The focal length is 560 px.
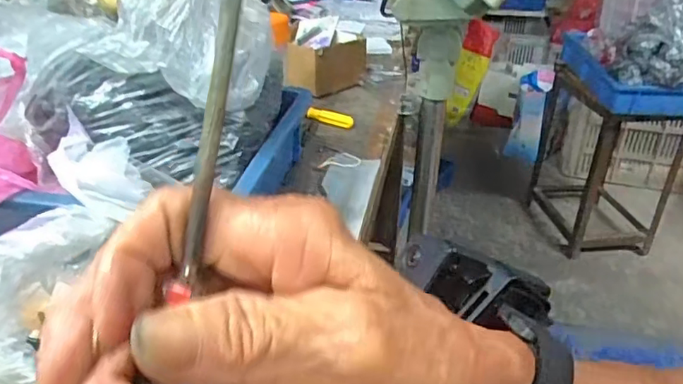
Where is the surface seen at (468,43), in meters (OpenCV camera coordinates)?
(0.522, -0.609, 2.307)

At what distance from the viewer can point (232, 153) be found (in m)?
0.48

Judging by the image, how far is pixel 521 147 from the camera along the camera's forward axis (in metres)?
2.11

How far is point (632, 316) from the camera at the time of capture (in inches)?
56.13

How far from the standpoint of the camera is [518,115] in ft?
6.64

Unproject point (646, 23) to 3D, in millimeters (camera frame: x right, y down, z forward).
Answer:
(693, -382, 1278)

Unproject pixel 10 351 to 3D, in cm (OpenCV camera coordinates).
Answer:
(-19.8, 9.6, 33.8)

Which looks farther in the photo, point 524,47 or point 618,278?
point 524,47

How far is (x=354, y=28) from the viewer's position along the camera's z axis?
4.051 feet

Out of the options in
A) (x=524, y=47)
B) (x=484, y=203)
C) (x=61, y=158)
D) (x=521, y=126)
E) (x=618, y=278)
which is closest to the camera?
(x=61, y=158)

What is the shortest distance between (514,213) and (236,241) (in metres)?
1.74

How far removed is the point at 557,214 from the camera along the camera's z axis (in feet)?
5.83

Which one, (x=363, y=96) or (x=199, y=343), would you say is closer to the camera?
(x=199, y=343)

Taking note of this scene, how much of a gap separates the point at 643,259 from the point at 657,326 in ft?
0.78

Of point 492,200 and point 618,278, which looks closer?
point 618,278

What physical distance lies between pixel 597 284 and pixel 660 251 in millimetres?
213

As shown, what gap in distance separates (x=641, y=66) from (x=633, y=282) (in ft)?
2.01

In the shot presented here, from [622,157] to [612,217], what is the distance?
26.4 cm

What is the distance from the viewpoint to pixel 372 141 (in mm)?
696

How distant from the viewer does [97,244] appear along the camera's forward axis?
0.37m

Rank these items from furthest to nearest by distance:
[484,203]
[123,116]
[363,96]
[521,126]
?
[521,126]
[484,203]
[363,96]
[123,116]

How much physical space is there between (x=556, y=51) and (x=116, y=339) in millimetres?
2530

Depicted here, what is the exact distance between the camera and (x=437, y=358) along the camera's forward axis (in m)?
0.15
